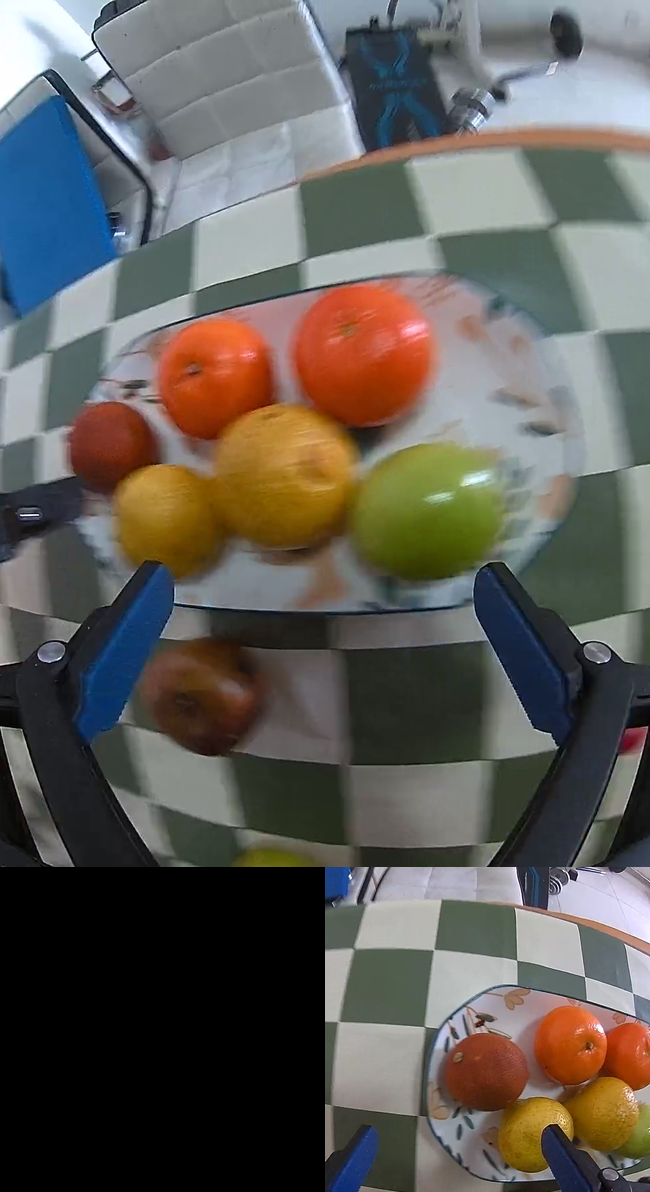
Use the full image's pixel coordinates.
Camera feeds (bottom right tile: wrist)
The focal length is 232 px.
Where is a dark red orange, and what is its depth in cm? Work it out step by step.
Location: (486, 1072)
Endpoints: (444, 1066), (529, 1077)
Span in the image = sqrt((529 - 444)^2 + (1077 - 1066)^2) = 86 px
True span: about 5.7 cm
Distance = focal length * true span / span in the image = 232 * 5.7 / 86 = 15.4 cm
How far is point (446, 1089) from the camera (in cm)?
17.4
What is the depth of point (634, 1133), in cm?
15.7
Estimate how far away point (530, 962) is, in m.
0.208
